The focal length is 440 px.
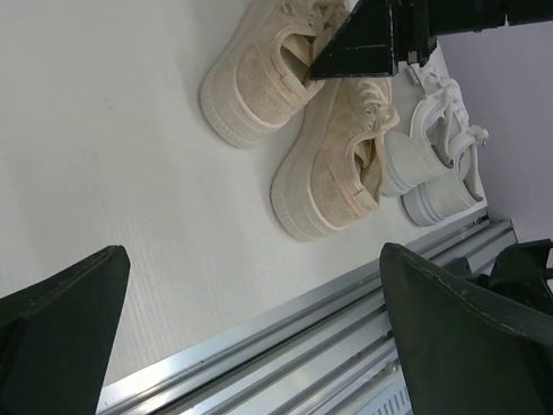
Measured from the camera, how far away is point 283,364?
404 mm

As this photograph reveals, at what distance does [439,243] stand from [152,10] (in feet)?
1.621

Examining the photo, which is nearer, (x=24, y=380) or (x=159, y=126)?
(x=24, y=380)

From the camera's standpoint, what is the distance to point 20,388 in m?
0.081

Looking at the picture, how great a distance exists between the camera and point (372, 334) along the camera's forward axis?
494mm

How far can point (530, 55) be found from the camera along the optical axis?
72.5 centimetres

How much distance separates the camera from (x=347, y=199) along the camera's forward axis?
15.36 inches

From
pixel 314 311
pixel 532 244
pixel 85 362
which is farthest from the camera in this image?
pixel 532 244

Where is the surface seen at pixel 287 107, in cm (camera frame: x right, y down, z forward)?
(0.8, -8.3, 36.7)

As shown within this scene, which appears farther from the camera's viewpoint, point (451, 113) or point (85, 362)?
point (451, 113)

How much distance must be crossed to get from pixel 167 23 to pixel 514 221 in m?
0.690

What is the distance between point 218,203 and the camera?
1.261ft

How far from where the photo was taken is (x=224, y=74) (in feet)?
1.221

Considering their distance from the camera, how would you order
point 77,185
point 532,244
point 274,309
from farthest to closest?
point 532,244
point 274,309
point 77,185

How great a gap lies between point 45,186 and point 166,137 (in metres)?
0.107

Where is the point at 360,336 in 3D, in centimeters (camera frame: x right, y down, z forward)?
(8.9, 13.8, 48.0)

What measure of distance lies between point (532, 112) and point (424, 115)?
0.336 metres

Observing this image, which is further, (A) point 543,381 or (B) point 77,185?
(B) point 77,185

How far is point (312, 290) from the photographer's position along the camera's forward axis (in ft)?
1.458

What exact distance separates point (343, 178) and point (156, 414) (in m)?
0.241

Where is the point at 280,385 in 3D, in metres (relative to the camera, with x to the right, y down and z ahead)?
(0.003, 0.158, 0.395)

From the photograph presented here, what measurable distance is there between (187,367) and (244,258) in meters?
0.102

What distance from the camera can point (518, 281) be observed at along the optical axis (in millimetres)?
470
